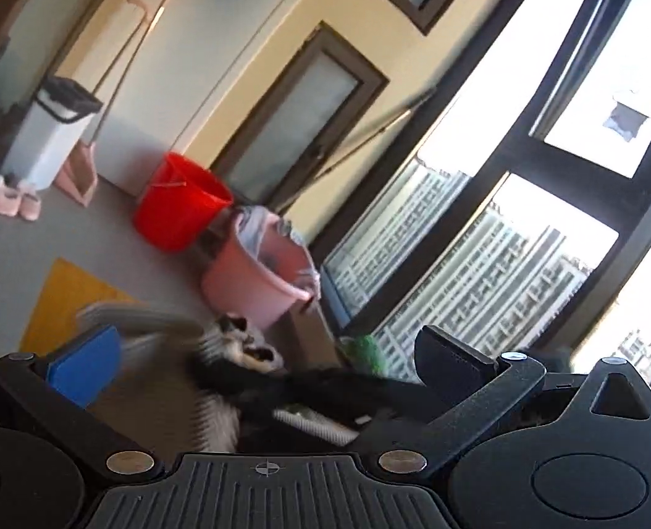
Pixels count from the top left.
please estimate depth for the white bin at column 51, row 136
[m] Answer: 1.242 m
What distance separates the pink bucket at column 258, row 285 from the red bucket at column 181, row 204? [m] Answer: 0.441 m
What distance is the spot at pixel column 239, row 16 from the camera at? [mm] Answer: 1718 mm
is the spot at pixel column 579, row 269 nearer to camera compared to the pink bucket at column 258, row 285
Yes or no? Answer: Yes
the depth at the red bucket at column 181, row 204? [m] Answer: 1.706 m
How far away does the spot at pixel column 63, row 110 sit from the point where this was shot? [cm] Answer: 121.6 cm
